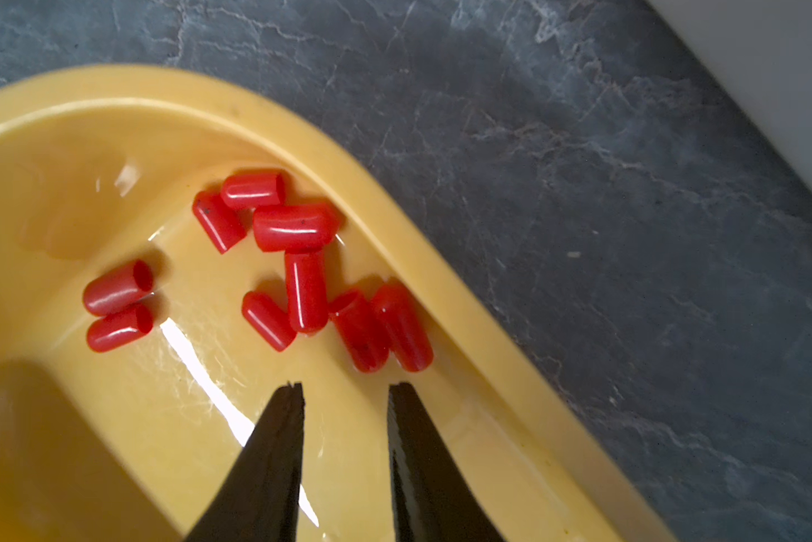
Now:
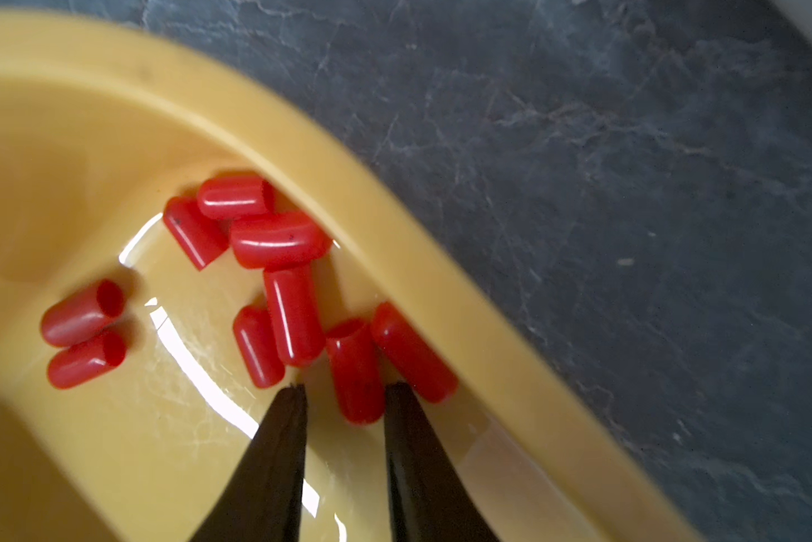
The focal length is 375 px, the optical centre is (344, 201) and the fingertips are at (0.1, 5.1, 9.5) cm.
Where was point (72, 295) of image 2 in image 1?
[110, 272]
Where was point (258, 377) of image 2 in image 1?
[271, 342]
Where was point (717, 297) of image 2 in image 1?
[645, 285]
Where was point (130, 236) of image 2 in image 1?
[161, 224]
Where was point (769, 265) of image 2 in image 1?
[687, 260]
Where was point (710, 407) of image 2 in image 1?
[639, 376]
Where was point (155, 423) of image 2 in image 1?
[176, 385]
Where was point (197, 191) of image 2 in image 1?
[221, 186]
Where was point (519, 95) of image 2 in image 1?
[491, 114]
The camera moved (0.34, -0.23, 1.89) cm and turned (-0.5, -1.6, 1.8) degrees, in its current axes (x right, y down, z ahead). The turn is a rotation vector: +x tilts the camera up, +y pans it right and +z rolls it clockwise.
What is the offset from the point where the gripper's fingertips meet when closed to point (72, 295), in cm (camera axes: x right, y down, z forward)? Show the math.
Match in image 1: (110, 272)
Lens distortion: small
Corrected for the turn = (110, 272) rotated by (0.5, 1.6, -1.8) degrees = (127, 274)
Shift in x = 127 - 72 = 55 px
Pixels from centre = 127 - 344 = -217 px
Depth = (focal length * move right - pixels from centre * move ahead) / shift = (375 * 0.34 - (-217) * 1.89) / 55 = (127.5 - (-410.13)) / 55 = 537.63 / 55 = 9.8 cm
Right of the camera ≈ -7.1 cm
Down from the camera ≈ 2.3 cm
Offset = (right, down, depth) - fingertips = (-7.1, 2.3, 9.8) - (0.1, 5.1, 9.5) = (-7.2, -2.8, 0.3) cm
If I closed now, would that point be between the fingertips? no
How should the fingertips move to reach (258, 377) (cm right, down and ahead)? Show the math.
Match in image 1: (271, 342)
Lens distortion: small
Corrected for the turn = (271, 342) rotated by (0.5, 1.6, -1.8) degrees = (286, 340)
Shift in y = 340 - 377 = -37 px
Pixels from centre = 340 - 201 = 139 px
Depth = (focal length * move down - pixels from centre * move ahead) / shift = (375 * (-0.23) - 139 * 1.89) / (-37) = (-86.25 - 262.71) / (-37) = -348.96 / (-37) = 9.4 cm
Right of the camera ≈ -2.2 cm
Down from the camera ≈ 4.1 cm
Offset = (right, down, depth) - fingertips = (-2.2, 4.1, 9.4) - (0.1, 5.1, 9.5) = (-2.3, -1.0, -0.1) cm
If I closed now, would that point be between the fingertips? maybe
